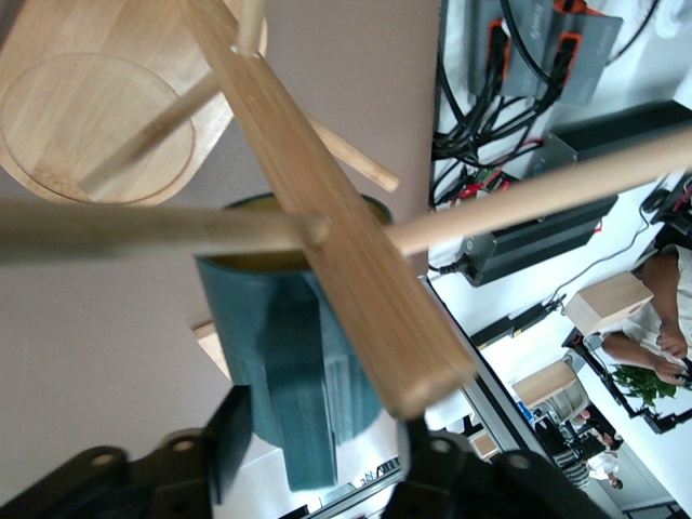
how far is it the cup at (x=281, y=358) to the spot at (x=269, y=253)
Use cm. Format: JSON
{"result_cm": 3.6}

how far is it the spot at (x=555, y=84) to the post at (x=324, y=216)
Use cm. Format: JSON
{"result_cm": 38.9}

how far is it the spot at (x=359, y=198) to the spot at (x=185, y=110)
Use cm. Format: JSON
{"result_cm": 11.4}

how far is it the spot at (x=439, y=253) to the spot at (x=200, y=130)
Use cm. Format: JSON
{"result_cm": 42.8}

